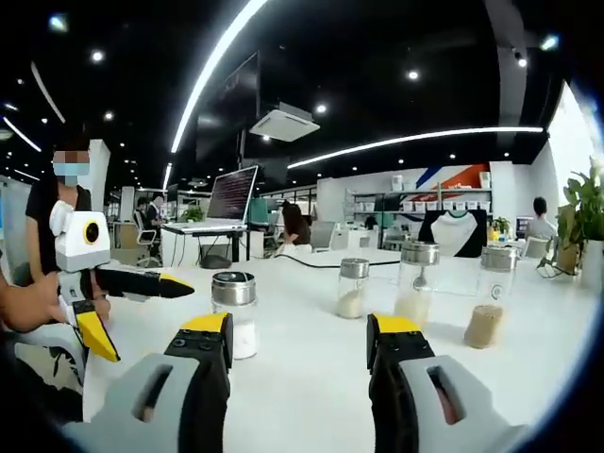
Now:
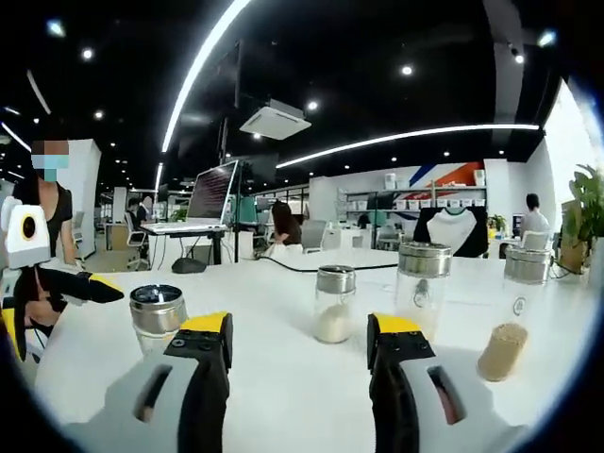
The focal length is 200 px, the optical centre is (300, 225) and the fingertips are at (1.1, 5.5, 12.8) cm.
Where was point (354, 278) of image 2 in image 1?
[368, 267]
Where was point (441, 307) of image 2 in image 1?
[434, 290]
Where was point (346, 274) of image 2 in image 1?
[362, 264]
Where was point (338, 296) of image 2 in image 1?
[355, 282]
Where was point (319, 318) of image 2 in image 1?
[340, 299]
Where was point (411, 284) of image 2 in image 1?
[410, 272]
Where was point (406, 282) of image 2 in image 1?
[406, 270]
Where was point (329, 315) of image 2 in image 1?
[348, 297]
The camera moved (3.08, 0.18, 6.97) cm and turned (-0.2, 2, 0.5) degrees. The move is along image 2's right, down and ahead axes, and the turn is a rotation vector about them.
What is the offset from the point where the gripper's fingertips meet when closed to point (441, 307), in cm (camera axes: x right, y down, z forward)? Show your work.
Match in image 1: (434, 290)
Lens distortion: too large to triangulate
Depth by eye ≈ 14.2 cm
Right of the camera ≈ 13.3 cm
Down from the camera ≈ 7.7 cm
Offset = (right, down, depth) - fingertips = (13.3, 7.7, 14.2) - (1.1, 5.5, 12.8) = (12.2, 2.2, 1.4) cm
Between the fingers? no
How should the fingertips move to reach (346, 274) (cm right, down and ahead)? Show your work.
Match in image 1: (362, 264)
Lens distortion: too large to triangulate
Depth by eye ≈ 20.1 cm
Right of the camera ≈ 4.9 cm
Down from the camera ≈ 5.1 cm
Offset = (right, down, depth) - fingertips = (4.9, 5.1, 20.1) - (1.1, 5.5, 12.8) = (3.8, -0.4, 7.3) cm
Between the fingers? no
